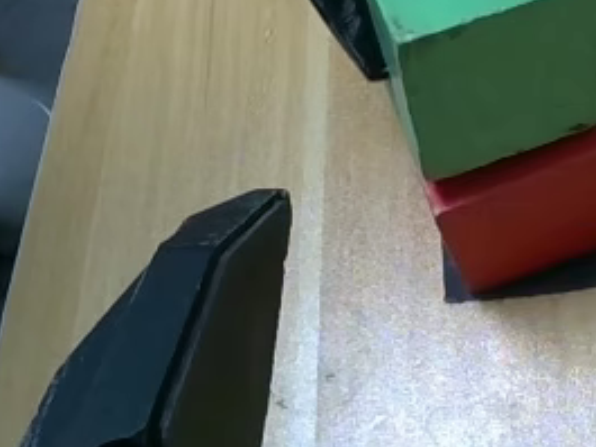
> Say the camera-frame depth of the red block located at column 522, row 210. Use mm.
184mm
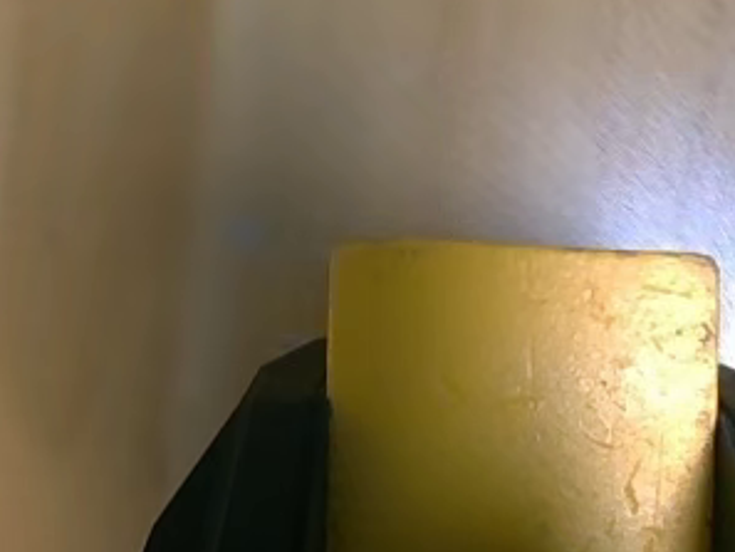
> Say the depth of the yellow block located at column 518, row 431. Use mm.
92mm
